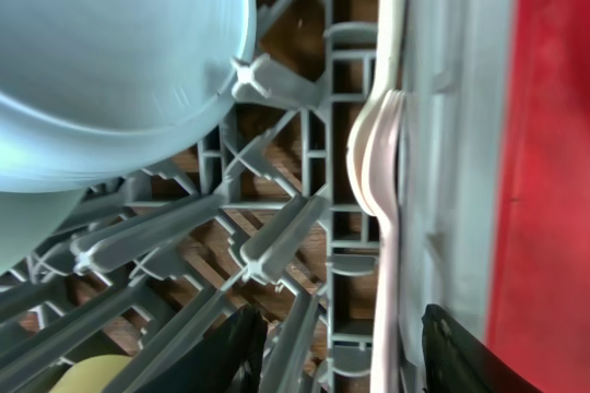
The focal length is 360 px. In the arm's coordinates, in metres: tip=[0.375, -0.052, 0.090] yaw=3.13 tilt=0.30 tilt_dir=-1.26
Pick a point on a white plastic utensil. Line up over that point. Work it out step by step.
White plastic utensil: pixel (379, 192)
Going straight down, the gripper lands at: (359, 236)
Offset right in the image ≈ 0.010 m
Offset up in the image ≈ 0.025 m
Image right, in the arm's axes = (cos(yaw), sin(yaw)) = (cos(3.13), sin(3.13)) = (-1.000, 0.012)
Image up, in the arm's axes = (-sin(yaw), cos(yaw)) = (-0.012, -1.000)
Move = offset right × image right + offset up × image up = 0.010 × (-1.000, 0.012) + 0.025 × (-0.012, -1.000) = (-0.010, -0.025) m
New position = tip + move = (0.375, -0.052) + (-0.010, -0.025) = (0.365, -0.077) m
Length of the move = √((-0.010)² + (-0.025)²) = 0.027 m
Lined up before the move (within 0.02 m)? 0.027 ≥ 0.02, so no
